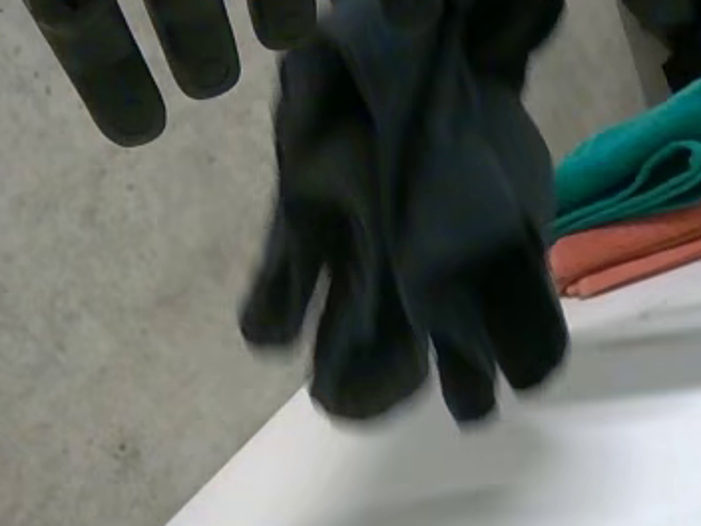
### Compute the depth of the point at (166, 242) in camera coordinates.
around 757 millimeters

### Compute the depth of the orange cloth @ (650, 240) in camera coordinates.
around 600 millimeters

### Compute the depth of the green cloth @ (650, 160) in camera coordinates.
around 575 millimeters

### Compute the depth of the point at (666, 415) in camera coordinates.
around 439 millimeters

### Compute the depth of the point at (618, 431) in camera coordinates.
around 450 millimeters

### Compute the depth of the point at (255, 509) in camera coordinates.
around 617 millimeters

